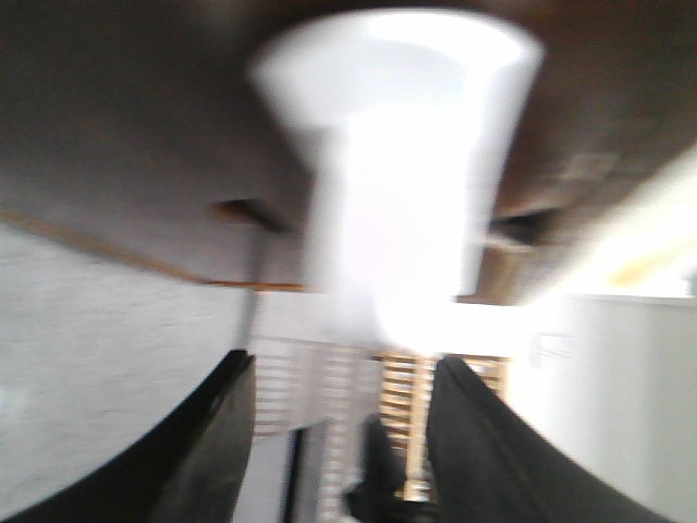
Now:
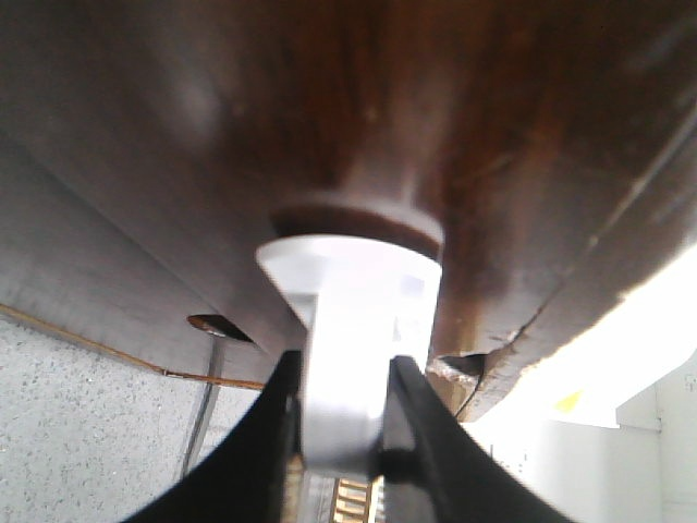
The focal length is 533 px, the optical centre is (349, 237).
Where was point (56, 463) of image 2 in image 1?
[102, 375]
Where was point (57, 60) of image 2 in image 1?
out of view
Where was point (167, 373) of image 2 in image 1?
[209, 282]
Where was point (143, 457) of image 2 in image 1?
[191, 365]
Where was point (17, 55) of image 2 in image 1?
out of view
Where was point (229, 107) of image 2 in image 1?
out of view
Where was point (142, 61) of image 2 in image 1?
out of view
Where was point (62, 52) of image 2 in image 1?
out of view
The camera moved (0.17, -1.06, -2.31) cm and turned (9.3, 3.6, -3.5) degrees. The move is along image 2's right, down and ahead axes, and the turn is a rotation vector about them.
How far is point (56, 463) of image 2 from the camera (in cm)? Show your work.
In image 1: (102, 375)
Lens distortion: small
Without the rotation = (102, 375) rotated by (-9.3, -3.6, 3.5) degrees = (33, 460)
Disparity in x = 33 - 56 = -23 px
Pixels from centre = 33 - 349 = -316 px
Depth = (focal length * move right - pixels from centre * move ahead) / disparity = (533 * 0.17 - (-316) * (-2.31)) / (-23) = (90.61 - 729.96) / (-23) = -639.35 / (-23) = 27.8 cm
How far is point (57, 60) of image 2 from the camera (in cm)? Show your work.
In image 1: out of view, so can't triangulate
Depth: about 6.2 cm
